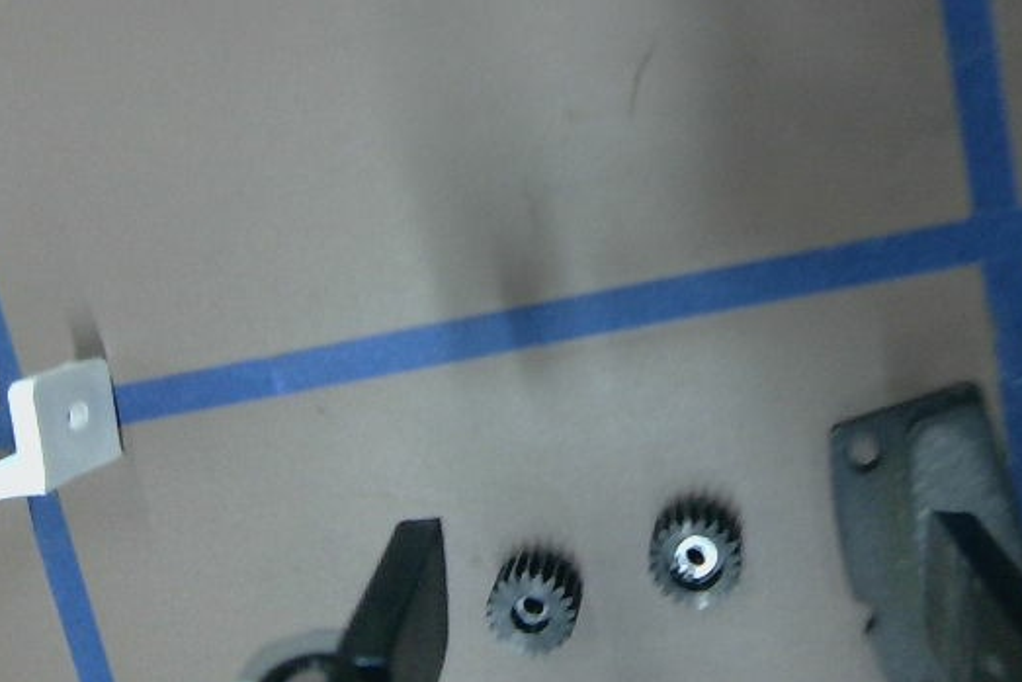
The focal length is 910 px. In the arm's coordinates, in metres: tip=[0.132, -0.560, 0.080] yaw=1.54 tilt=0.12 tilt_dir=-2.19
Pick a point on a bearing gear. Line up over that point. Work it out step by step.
Bearing gear: pixel (694, 546)
Spot straight below the gripper: (691, 428)
Offset right in the picture: about 0.001 m
Offset up in the picture: about -0.030 m
Picture right, in the arm's axes = (cos(yaw), sin(yaw)) = (cos(1.54), sin(1.54)) = (0.031, 1.000)
Picture up, in the arm's axes = (-sin(yaw), cos(yaw)) = (-1.000, 0.031)
Move = offset right * picture right + offset up * picture up = 0.001 * (0.031, 1.000) + (-0.030) * (-1.000, 0.031) = (0.030, 0.000) m
New position = tip + move = (0.132, -0.560) + (0.030, 0.000) = (0.162, -0.560) m
Distance to move = sqrt(0.030^2 + 0.000^2) = 0.030 m
Lined up before the move (within 0.02 m)? 0.030 >= 0.02, so no
